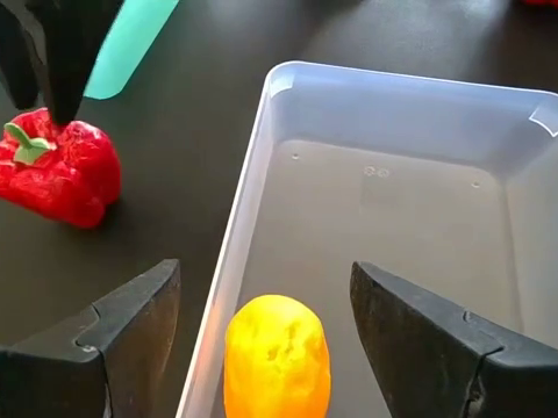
Q1. If this photo were flipped vertically, which side would the teal basket at column 142, row 17 be on, left or right?
A1. Left

Q2. Which vertical edge of the frame is not the closest one to the red bell pepper at column 51, row 172, left or right?
A2. Right

